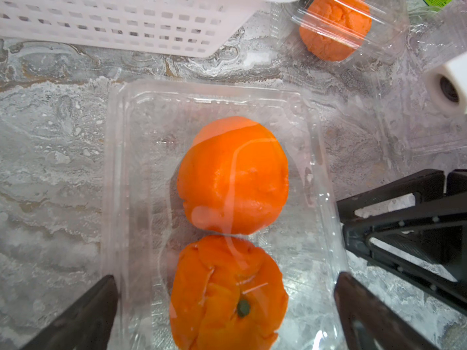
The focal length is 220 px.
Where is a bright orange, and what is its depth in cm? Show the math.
Location: (230, 298)
Edges: (171, 297), (288, 297)
Apparent span = 288 - 171 = 117 px
Real span ~ 6.2 cm
Distance from the camera = focal length * real span / apparent span = 220 * 6.2 / 117 = 11.7 cm
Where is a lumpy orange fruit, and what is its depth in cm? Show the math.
Location: (329, 9)
Edges: (311, 3), (363, 38)
Apparent span = sqrt((363 - 311)**2 + (38 - 3)**2) = 63 px
Real span ~ 5.9 cm
Distance from the camera = focal length * real span / apparent span = 220 * 5.9 / 63 = 20.6 cm
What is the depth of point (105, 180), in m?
0.163
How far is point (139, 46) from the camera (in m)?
0.178
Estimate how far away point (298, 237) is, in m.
0.199
